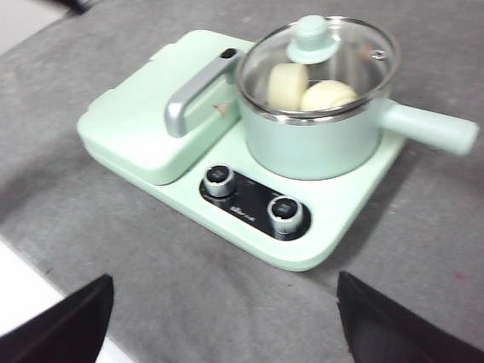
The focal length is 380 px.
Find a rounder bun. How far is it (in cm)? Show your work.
Position in the image: (329, 96)
Edges: (302, 98), (354, 91)
Size in the image = √((354 - 302)² + (98 - 91)²) = 52 px
Actual size ≈ 5.2 cm
Distance from the camera = focal length × actual size / size in the image = 380 × 5.2 / 52 = 38.0 cm
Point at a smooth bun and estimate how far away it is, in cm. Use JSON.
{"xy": [287, 85], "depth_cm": 41.5}
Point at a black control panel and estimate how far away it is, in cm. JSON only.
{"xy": [254, 208], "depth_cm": 40.1}
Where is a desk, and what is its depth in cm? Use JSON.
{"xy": [47, 134], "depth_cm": 63.5}
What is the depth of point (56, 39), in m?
0.843
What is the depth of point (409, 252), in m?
0.406
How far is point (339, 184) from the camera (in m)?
0.406
